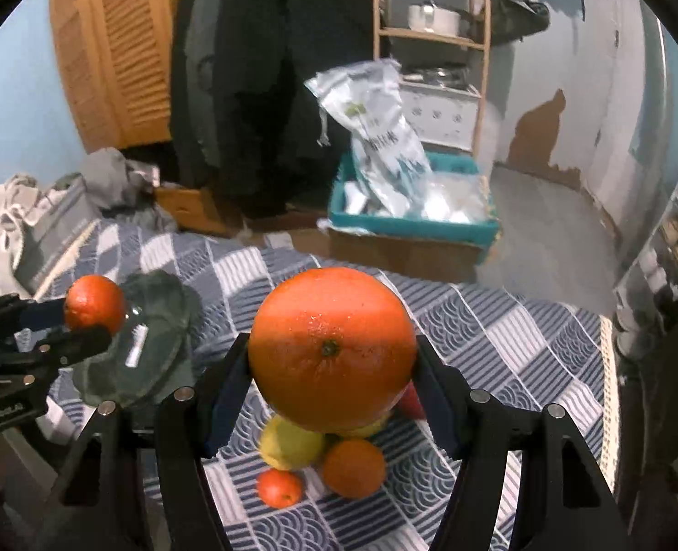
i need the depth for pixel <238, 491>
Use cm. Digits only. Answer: 22.2
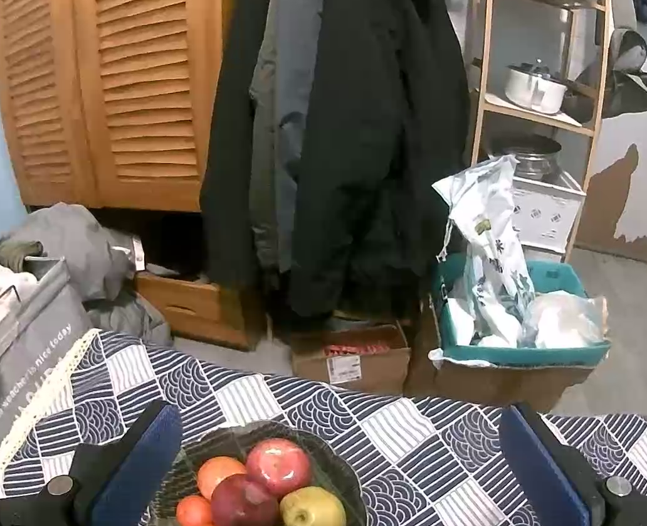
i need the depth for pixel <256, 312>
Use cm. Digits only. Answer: 101.2
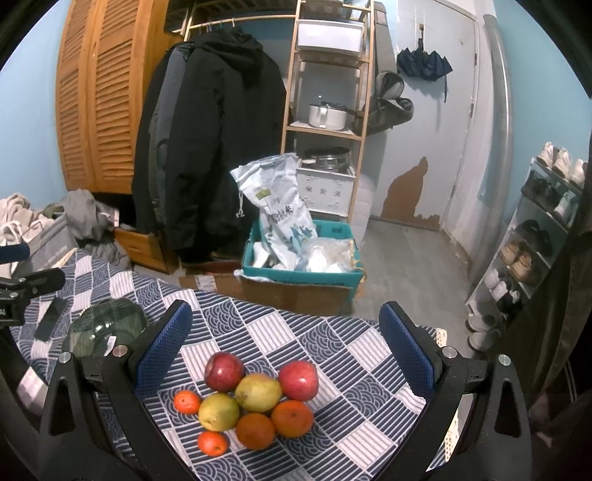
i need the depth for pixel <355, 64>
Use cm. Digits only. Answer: 71.9
